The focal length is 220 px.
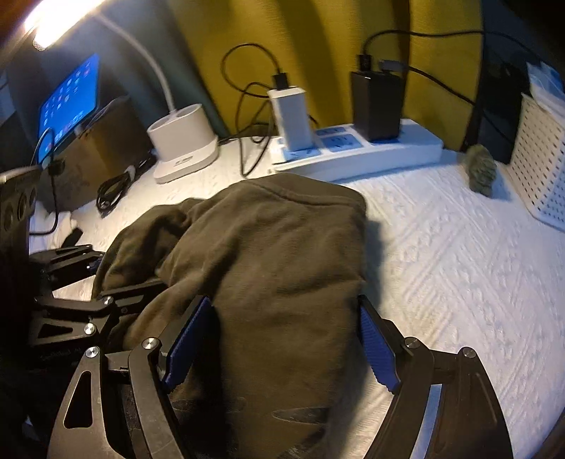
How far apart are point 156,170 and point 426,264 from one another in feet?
1.119

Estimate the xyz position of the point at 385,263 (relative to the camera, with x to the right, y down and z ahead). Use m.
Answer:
(0.068, 0.014, 0.131)

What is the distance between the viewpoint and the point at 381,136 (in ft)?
0.557

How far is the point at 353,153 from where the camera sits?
17.1cm

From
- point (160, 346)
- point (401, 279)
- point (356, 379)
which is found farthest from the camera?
point (401, 279)

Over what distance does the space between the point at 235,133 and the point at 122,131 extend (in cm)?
22.7

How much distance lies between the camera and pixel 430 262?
4.79 inches

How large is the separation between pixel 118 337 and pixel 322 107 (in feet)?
0.947

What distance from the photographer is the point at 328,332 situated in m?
0.091

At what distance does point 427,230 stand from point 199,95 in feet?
1.047

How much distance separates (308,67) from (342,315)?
0.237 m

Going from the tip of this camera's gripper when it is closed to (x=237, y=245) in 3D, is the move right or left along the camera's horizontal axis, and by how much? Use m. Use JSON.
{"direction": "left", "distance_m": 0.026}

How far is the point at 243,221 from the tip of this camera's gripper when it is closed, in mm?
54

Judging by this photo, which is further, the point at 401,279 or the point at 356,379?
the point at 401,279

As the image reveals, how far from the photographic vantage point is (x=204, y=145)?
0.279 metres

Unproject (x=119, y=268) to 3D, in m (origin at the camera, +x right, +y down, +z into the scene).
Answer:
(-0.116, 0.019, 0.124)

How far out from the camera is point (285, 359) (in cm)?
8.8

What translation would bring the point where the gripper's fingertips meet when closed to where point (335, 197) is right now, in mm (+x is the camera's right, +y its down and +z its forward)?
(34, -65, 8)

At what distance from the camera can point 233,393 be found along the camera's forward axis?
0.272 feet

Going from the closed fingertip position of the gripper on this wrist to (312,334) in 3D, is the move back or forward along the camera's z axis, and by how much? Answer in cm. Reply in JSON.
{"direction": "back", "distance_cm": 3.7}

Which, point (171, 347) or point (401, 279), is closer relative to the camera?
point (171, 347)

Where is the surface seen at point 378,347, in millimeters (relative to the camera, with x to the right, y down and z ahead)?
(40, 44, 76)

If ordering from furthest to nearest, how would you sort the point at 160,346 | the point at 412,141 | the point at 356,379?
the point at 412,141
the point at 356,379
the point at 160,346

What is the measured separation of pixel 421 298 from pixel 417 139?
162 millimetres

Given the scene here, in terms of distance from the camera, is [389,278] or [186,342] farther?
[389,278]

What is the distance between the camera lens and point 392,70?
12.4 cm

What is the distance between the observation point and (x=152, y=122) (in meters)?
0.283
